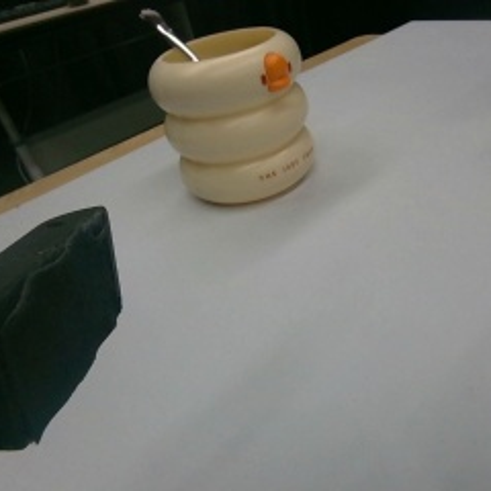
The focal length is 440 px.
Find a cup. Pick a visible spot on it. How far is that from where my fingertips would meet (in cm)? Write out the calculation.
Where the fingertips would meet: at (328, 270), depth ≈ 11.2 cm
Cup: at (230, 97), depth ≈ 26.3 cm
Forward = object depth − fingertip depth = 26.3 − 11.2 = 15.1 cm
Right of the fingertips ≈ -4.4 cm
Down from the fingertips ≈ -9.4 cm
Straight-line distance = √(forward² + right² + down²) = √(15.1² + (-4.4)² + (-9.4)²) = 18.3 cm
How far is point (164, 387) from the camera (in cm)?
19.6
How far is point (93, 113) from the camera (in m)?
1.684
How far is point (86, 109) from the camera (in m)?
1.714
